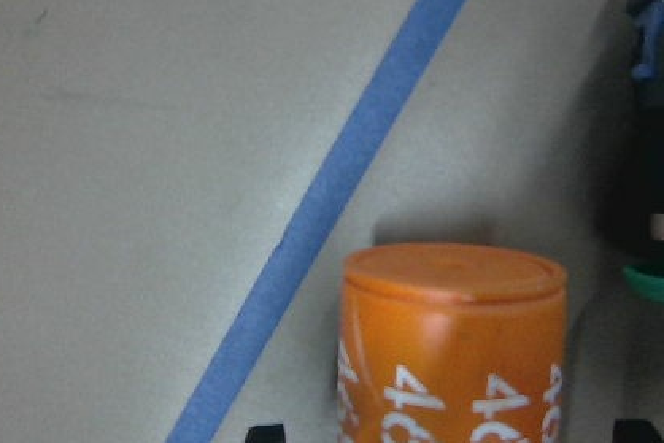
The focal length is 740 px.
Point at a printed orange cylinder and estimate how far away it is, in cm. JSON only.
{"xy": [453, 327], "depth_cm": 13.2}
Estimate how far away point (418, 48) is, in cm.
17.3
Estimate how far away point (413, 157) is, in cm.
17.5
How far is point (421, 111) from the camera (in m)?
0.174
